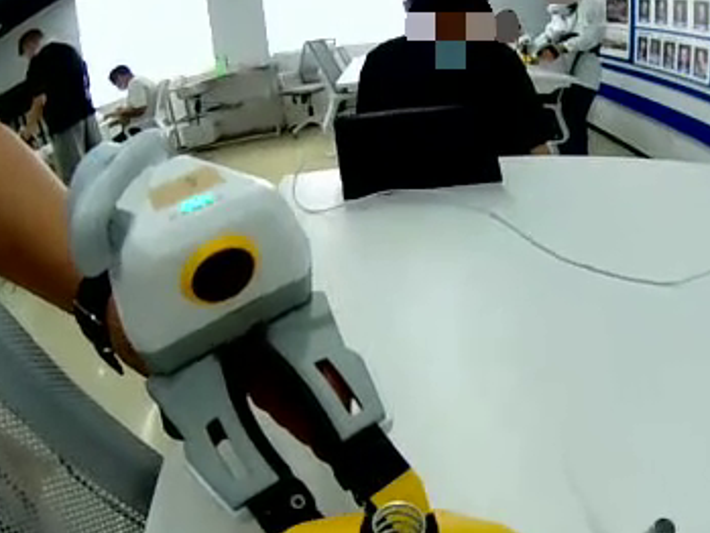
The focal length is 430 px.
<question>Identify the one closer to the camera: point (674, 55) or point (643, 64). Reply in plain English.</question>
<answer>From the camera's viewpoint, the closer of point (674, 55) and point (643, 64) is point (674, 55).</answer>
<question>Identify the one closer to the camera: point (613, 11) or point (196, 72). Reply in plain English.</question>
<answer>From the camera's viewpoint, the closer of point (613, 11) and point (196, 72) is point (613, 11).</answer>
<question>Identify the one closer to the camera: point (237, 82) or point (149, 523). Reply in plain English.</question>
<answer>From the camera's viewpoint, the closer of point (237, 82) and point (149, 523) is point (149, 523).</answer>
